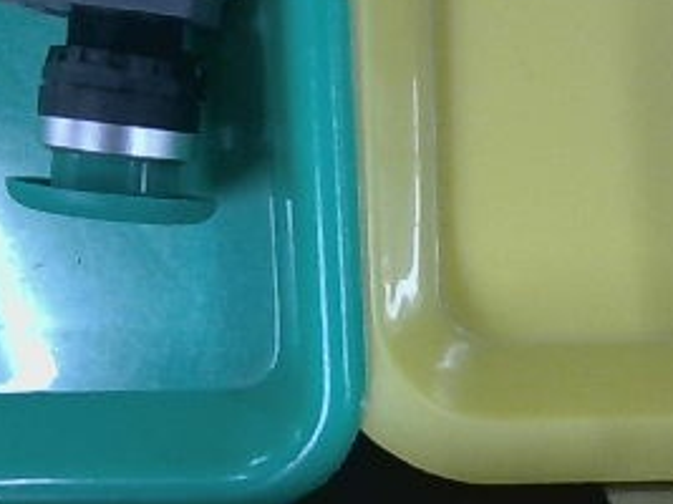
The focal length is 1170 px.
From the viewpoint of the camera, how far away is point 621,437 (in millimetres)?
231

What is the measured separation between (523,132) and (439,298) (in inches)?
1.58

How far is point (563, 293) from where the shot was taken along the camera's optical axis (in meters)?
0.26

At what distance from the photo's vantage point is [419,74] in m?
0.24

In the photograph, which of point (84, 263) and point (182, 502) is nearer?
point (182, 502)

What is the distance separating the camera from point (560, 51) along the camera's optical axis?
247 mm

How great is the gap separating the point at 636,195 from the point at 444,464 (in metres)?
0.07

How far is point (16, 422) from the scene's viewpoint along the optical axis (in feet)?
0.85

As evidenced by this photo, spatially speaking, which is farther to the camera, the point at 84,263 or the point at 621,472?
the point at 84,263

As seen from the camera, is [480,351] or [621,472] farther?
[480,351]

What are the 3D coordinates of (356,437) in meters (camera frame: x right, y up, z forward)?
(0.004, -0.037, 0.236)

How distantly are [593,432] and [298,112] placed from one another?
0.09 metres

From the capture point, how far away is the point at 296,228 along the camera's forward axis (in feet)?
0.76

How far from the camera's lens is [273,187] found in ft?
0.82

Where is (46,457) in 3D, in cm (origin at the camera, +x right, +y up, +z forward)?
(-5.8, -4.2, 24.9)

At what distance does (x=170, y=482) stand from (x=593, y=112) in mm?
116

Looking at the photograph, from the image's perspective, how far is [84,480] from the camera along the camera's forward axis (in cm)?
24.3

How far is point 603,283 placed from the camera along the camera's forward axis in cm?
25.3

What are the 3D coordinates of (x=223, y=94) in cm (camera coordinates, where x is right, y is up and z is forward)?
(-2.3, 3.2, 25.2)

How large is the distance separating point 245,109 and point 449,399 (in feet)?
0.24

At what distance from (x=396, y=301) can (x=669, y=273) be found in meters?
0.06
